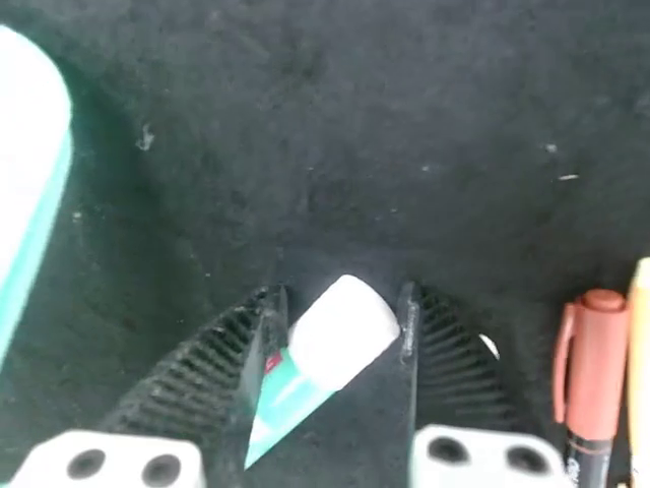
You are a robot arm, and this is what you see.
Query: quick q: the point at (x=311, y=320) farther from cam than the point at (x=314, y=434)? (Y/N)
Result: N
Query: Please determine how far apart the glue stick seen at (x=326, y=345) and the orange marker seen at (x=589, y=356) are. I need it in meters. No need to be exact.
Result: 0.07 m
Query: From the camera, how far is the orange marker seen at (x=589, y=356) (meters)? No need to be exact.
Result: 0.12 m
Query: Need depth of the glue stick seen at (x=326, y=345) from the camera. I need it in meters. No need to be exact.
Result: 0.13 m
